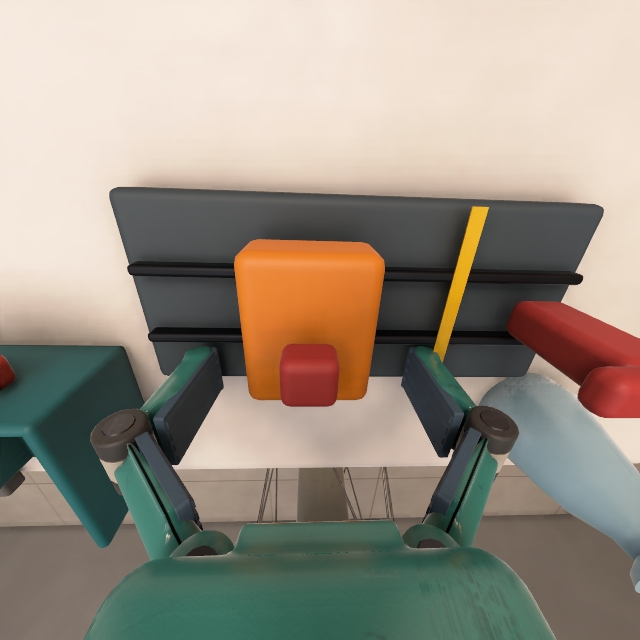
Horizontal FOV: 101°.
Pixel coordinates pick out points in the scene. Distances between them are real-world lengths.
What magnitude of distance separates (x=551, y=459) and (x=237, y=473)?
1559 millimetres

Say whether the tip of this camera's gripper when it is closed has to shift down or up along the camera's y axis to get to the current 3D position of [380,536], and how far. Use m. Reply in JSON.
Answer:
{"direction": "down", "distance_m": 0.019}

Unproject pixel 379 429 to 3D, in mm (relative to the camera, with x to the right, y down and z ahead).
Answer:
(42, 78, 187)

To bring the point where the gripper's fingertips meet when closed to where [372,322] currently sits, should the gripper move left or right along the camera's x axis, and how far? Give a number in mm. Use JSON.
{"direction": "right", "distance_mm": 22}

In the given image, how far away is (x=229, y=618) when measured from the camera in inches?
1.49

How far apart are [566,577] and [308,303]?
7.662 feet

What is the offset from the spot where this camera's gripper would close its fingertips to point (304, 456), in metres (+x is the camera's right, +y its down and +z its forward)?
(-0.008, 0.079, 0.063)

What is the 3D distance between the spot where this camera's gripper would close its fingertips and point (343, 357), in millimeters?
43

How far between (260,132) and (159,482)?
125mm

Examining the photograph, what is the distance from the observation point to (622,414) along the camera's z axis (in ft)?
0.228

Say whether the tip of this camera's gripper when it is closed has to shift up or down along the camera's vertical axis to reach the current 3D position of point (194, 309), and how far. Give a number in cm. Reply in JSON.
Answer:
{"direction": "up", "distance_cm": 2.8}

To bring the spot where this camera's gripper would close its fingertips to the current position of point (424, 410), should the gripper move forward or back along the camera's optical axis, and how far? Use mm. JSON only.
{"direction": "back", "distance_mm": 21}

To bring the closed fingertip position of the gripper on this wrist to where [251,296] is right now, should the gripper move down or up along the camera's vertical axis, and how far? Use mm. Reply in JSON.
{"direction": "up", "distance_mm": 31}

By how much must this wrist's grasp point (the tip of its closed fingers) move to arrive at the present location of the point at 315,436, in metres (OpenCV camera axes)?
(0.001, 0.060, 0.054)

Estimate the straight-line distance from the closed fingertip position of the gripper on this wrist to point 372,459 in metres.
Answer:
0.116

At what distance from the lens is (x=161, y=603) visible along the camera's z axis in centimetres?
3.9

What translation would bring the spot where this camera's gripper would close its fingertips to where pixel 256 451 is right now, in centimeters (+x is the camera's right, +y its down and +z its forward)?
(-4.2, 7.3, 5.9)

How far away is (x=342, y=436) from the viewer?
18.9 cm

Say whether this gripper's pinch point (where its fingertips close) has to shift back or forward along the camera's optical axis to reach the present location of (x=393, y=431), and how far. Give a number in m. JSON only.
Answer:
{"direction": "forward", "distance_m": 0.054}

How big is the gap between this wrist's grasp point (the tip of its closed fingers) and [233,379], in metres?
0.058
